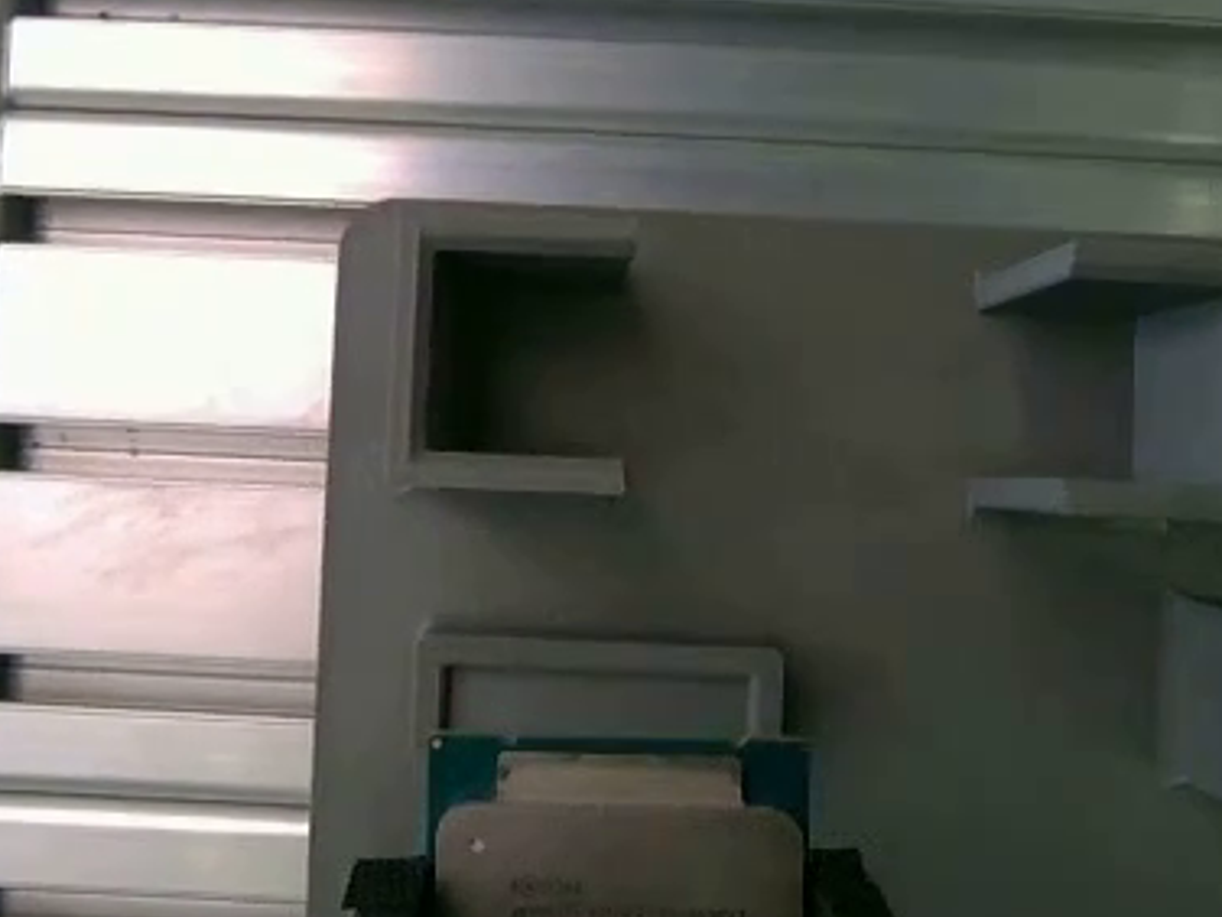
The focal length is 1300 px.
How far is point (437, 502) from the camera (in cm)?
21.5
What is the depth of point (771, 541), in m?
0.21
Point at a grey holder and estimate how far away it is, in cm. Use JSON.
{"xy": [1204, 320], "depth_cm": 19.5}
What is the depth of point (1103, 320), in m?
0.21
